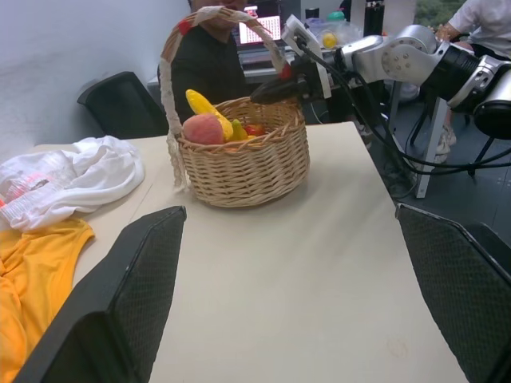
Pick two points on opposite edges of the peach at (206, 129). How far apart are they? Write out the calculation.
True span ~ 5.4 cm
Edges: (184, 129), (222, 129)
Span in the image = 222 - 184 = 38 px
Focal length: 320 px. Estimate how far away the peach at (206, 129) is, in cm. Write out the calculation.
Distance = focal length * true span / span in the image = 320 * 5.4 / 38 = 45.5 cm
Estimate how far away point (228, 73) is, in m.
0.913
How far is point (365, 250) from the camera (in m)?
0.374
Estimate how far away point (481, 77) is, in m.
0.343
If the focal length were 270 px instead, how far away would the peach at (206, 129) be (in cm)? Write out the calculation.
Distance = focal length * true span / span in the image = 270 * 5.4 / 38 = 38.4 cm
